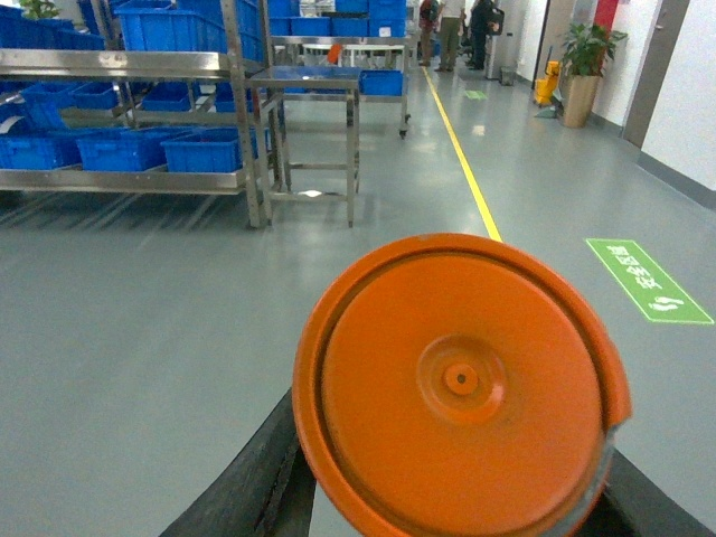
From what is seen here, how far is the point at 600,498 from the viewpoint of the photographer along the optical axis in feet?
0.217

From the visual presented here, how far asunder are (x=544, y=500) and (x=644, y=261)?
8.436ft

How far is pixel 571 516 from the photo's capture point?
0.207 feet

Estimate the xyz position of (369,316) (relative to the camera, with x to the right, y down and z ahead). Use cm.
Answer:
(0.1, 0.6, 6.7)

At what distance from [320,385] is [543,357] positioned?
3.3 centimetres

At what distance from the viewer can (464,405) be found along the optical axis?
0.066m

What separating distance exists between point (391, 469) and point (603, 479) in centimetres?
3.1

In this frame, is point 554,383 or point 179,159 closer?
point 554,383

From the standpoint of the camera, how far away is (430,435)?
0.066 meters

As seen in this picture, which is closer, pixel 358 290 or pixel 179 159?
pixel 358 290

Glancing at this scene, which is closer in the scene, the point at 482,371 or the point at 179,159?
the point at 482,371

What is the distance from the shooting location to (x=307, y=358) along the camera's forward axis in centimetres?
6.8

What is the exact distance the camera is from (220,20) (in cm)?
222.7

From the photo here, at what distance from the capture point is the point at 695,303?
1.923 metres

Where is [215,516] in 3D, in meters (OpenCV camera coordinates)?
(-0.020, 0.032, 0.059)

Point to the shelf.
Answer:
(133, 179)

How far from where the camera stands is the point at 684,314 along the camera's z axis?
185.8cm

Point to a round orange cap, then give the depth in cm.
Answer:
[458,387], 6.7 cm
